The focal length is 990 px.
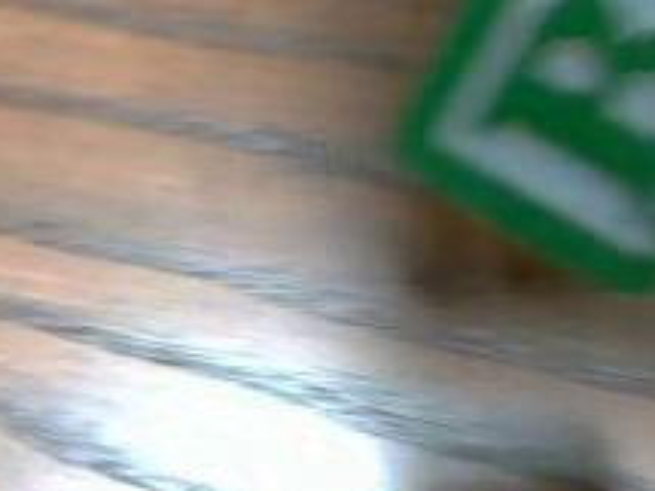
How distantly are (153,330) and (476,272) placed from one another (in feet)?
0.14

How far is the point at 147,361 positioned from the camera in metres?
0.13

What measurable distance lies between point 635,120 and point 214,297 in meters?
0.06

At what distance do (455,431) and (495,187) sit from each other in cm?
4.6

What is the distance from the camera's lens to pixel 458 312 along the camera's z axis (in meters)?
0.12

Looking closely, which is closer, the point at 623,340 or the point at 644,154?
the point at 644,154

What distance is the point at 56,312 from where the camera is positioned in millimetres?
133

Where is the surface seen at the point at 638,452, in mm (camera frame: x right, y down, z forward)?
(40, 26, 123)

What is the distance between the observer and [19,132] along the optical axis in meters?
0.13

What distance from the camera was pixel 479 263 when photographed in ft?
0.40

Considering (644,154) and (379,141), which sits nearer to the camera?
(644,154)

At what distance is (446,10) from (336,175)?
0.079 feet

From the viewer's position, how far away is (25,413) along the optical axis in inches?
5.34

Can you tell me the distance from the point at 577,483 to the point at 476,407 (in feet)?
0.05

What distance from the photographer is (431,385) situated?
0.13m

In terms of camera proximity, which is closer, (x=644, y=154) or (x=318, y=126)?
(x=644, y=154)

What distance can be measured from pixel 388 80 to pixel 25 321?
0.187ft

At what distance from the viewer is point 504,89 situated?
0.291ft

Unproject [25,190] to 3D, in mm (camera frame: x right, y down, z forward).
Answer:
(-38, -7, 130)

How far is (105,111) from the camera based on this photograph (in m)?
0.13

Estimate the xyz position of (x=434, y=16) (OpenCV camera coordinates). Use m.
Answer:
(0.013, -0.028, 0.118)
